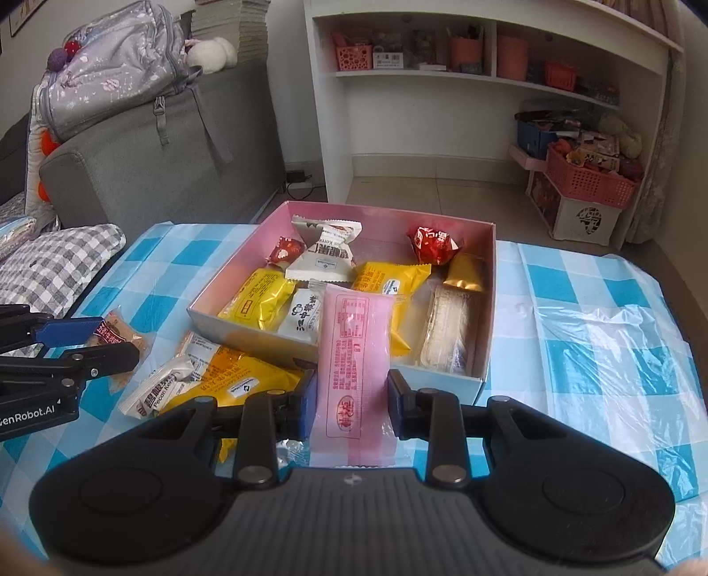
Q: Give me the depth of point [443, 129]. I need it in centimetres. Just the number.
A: 108.1
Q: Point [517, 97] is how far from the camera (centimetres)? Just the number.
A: 92.0
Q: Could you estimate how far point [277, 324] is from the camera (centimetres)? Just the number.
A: 29.0
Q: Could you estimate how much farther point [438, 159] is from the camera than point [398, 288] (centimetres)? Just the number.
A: 89.6
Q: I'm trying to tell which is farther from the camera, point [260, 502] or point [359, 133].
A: point [359, 133]
